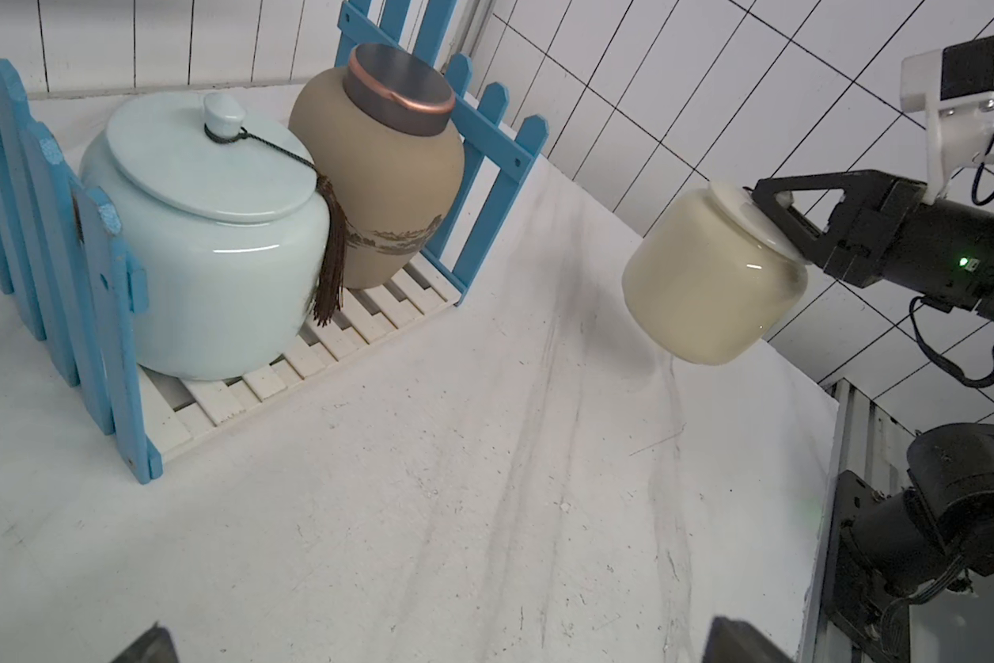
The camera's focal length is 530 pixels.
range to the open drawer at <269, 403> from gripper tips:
Not in view
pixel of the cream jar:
<710, 279>
